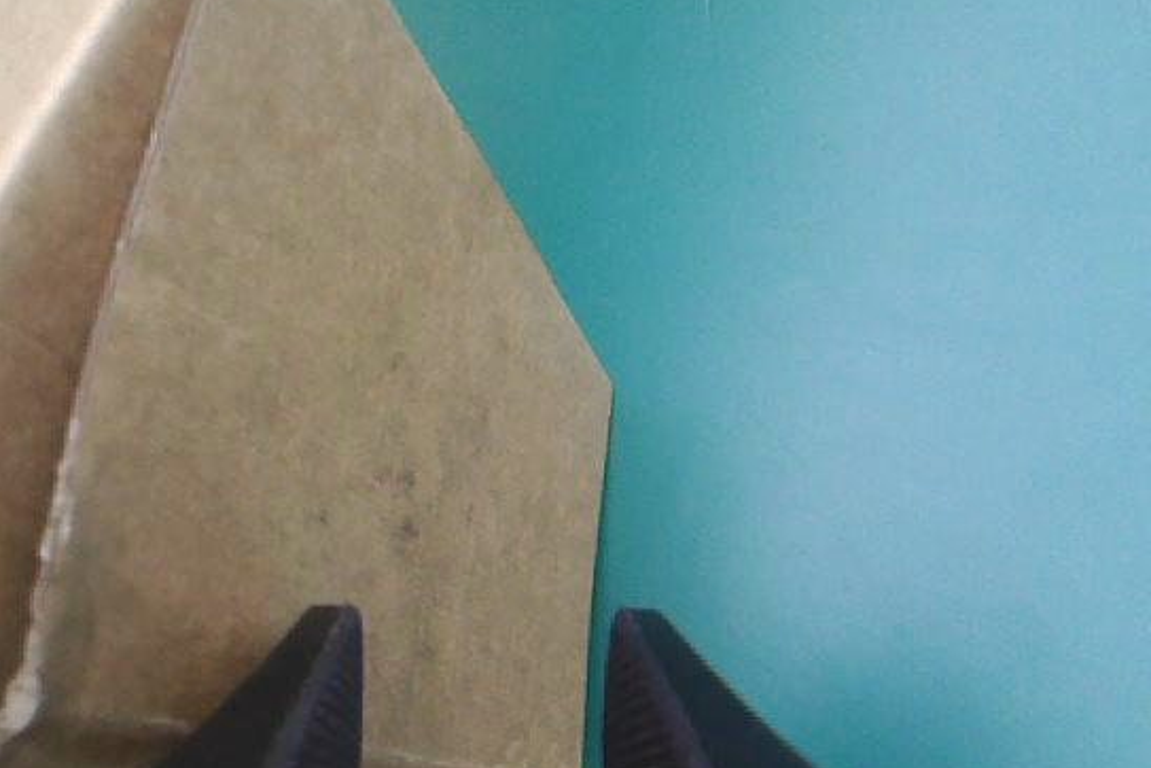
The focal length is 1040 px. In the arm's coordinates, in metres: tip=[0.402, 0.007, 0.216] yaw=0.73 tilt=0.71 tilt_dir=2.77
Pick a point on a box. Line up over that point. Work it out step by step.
Box: pixel (325, 372)
Where the gripper would land: (688, 688)
Offset right in the image ≈ -0.021 m
Offset up in the image ≈ 0.039 m
Image right, in the arm's axes = (cos(yaw), sin(yaw)) = (cos(0.73), sin(0.73)) = (0.745, 0.667)
Image up, in the arm's axes = (-sin(yaw), cos(yaw)) = (-0.667, 0.745)
Move = offset right * image right + offset up * image up = -0.021 * (0.745, 0.667) + 0.039 * (-0.667, 0.745) = (-0.042, 0.015) m
Target = tip + move = (0.402, 0.007) + (-0.042, 0.015) = (0.360, 0.022) m
Length of the move = sqrt((-0.042)^2 + 0.015^2) = 0.045 m
Lined up before moving (within 0.02 m)? 0.045 >= 0.02, so no
